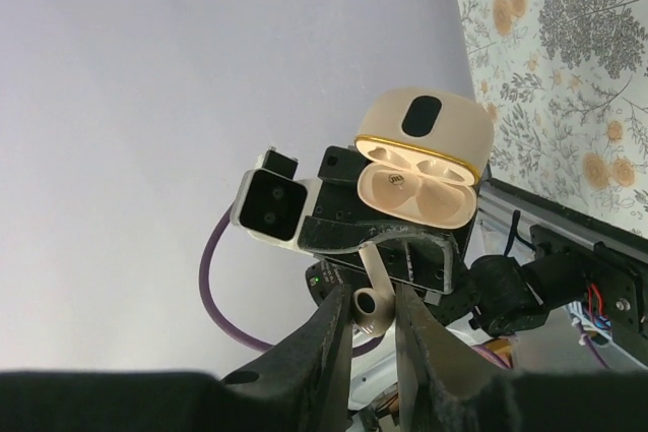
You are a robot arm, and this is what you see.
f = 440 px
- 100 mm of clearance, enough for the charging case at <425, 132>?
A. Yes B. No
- A
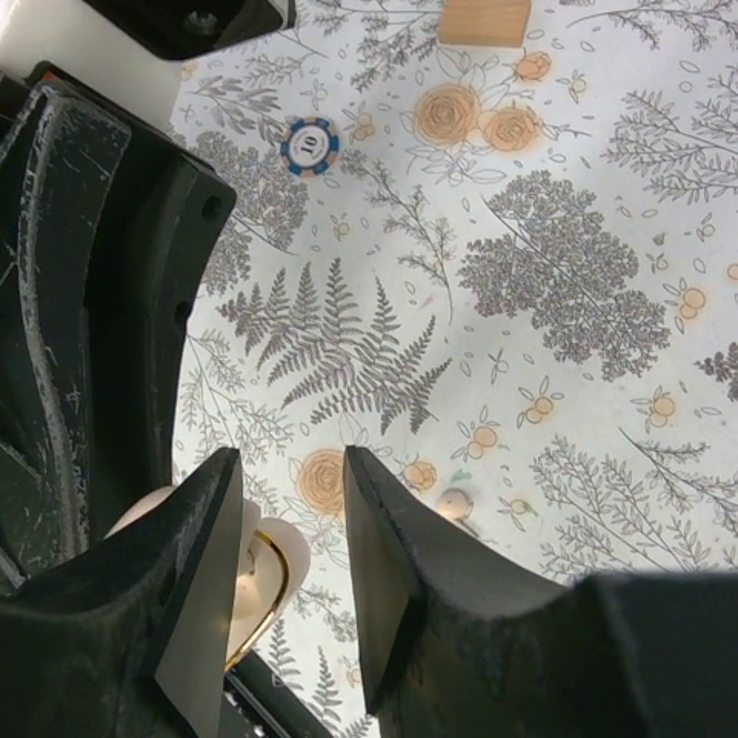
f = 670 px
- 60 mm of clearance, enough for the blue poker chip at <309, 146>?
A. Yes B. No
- A
